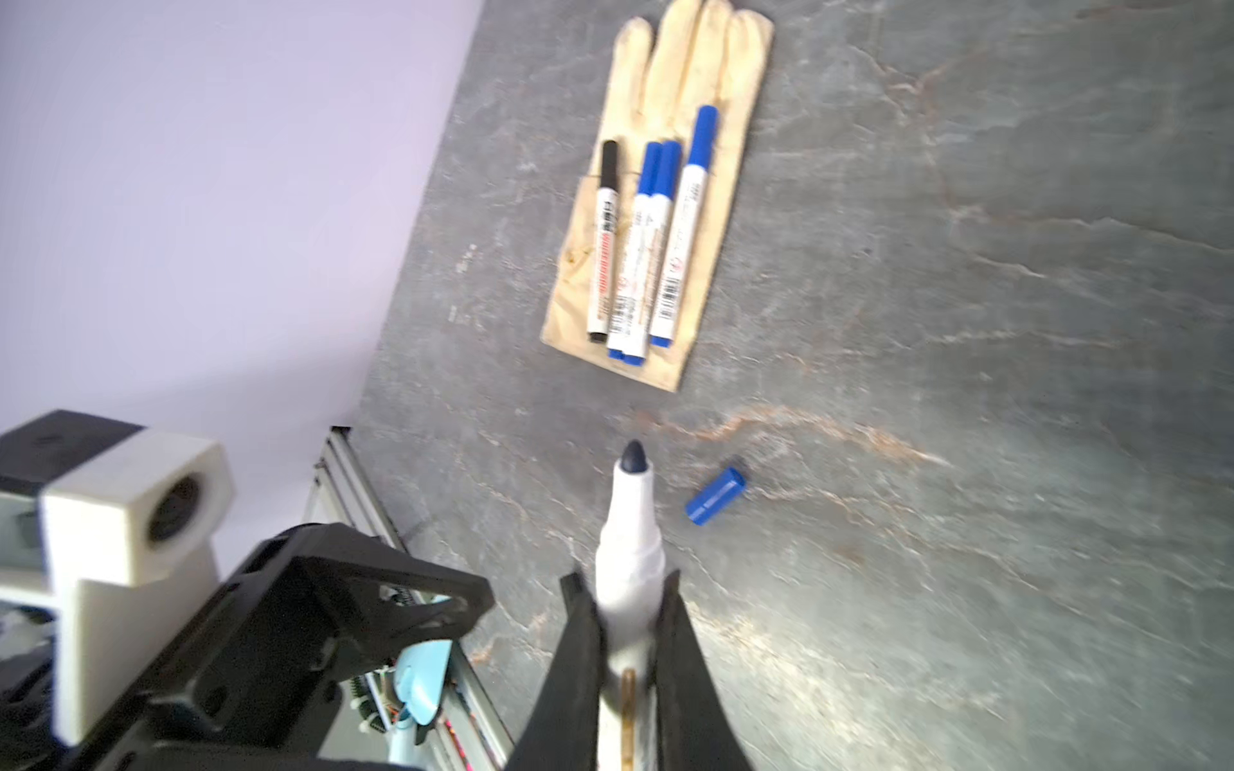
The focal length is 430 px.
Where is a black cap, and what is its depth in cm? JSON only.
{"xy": [610, 146], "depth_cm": 31.3}
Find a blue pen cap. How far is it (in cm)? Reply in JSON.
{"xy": [670, 151], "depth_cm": 27.7}
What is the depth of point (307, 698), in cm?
17.8
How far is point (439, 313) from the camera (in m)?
0.48
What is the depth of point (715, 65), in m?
0.27
